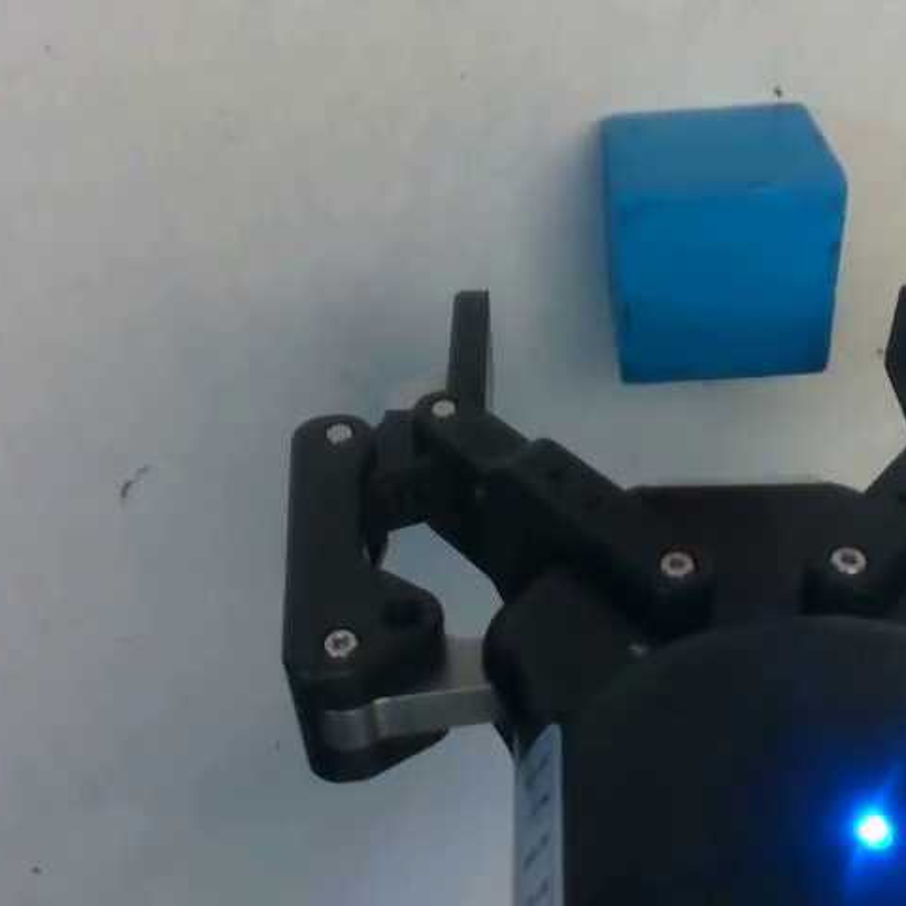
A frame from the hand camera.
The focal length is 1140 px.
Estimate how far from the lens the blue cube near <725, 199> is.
Maybe 24.3 cm.

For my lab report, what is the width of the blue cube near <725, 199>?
I'd estimate 5.0 cm.

